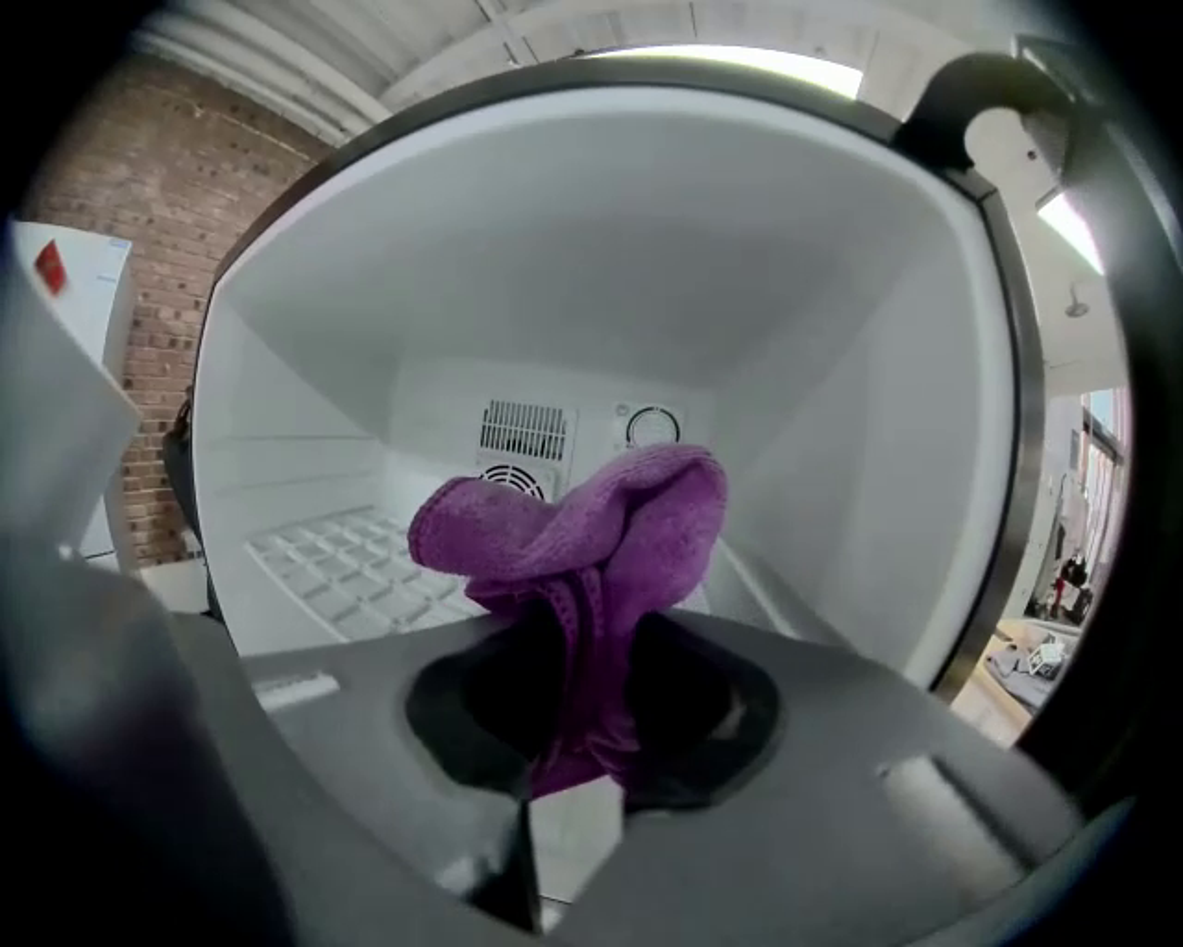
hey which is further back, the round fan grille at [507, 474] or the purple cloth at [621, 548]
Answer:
the round fan grille
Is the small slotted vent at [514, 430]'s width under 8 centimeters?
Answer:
yes
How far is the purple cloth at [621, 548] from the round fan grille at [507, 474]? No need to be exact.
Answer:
about 18 centimeters
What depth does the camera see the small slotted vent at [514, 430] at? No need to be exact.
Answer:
about 24 centimeters
